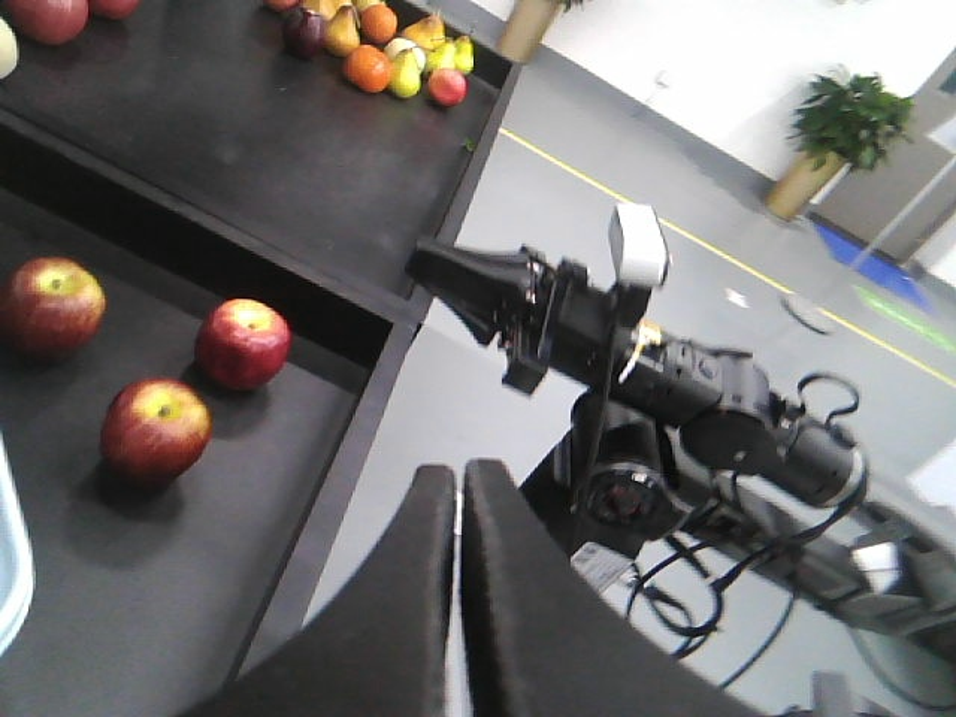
Query: Does the width of the red apple @ (244, 339) exceed 100 mm?
Result: no
Query: Estimate the true distance between the orange @ (366, 66) and the red apple @ (244, 339). [mm]
Result: roughly 944 mm
Query: I need the width of the orange @ (366, 66). [mm]
Result: roughly 87 mm
